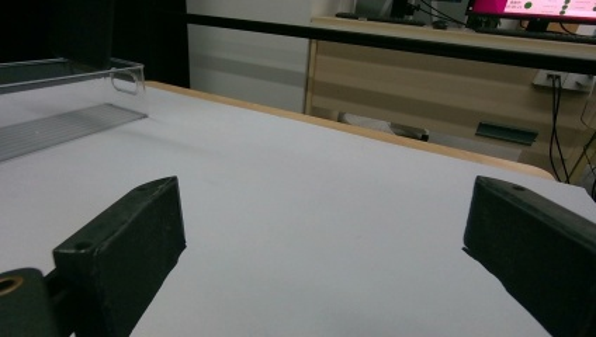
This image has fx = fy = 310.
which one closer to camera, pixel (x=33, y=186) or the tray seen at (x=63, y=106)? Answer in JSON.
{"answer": "pixel (x=33, y=186)"}
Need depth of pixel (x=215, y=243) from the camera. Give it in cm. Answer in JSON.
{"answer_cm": 23}
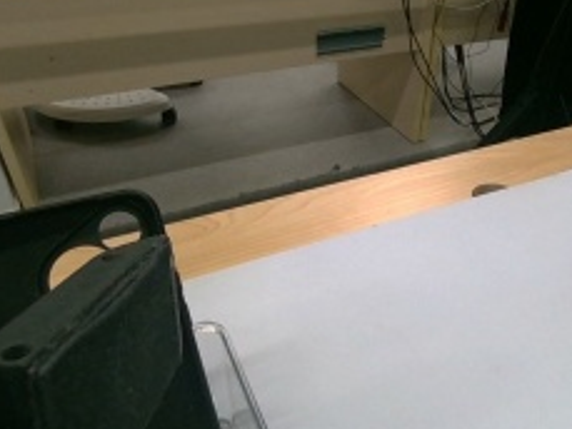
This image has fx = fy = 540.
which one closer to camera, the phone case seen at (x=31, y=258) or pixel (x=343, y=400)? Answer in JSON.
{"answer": "phone case seen at (x=31, y=258)"}
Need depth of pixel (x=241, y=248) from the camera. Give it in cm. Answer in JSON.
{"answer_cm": 45}
